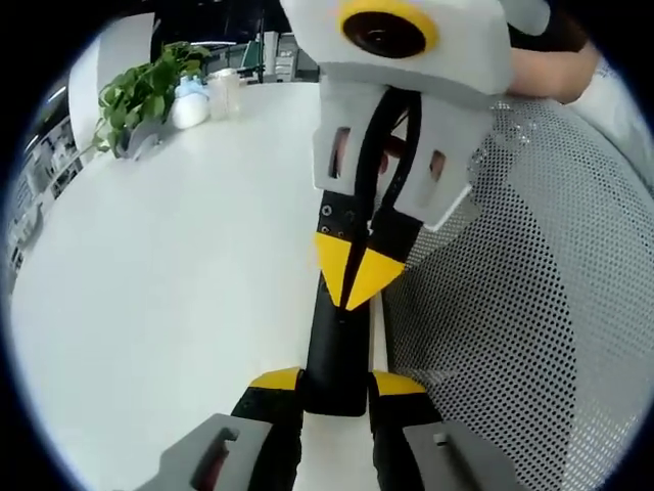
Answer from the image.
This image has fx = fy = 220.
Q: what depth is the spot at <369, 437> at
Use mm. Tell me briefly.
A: Seen from the camera, the spot at <369, 437> lies at a depth of 103 mm.
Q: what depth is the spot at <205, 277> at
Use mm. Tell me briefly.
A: Seen from the camera, the spot at <205, 277> lies at a depth of 156 mm.
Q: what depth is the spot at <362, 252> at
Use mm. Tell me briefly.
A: Seen from the camera, the spot at <362, 252> lies at a depth of 123 mm.
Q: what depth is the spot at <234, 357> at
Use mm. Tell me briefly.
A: Seen from the camera, the spot at <234, 357> lies at a depth of 124 mm.
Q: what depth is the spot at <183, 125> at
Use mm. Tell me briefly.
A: Seen from the camera, the spot at <183, 125> lies at a depth of 371 mm.
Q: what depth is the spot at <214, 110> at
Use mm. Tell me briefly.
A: Seen from the camera, the spot at <214, 110> lies at a depth of 384 mm.
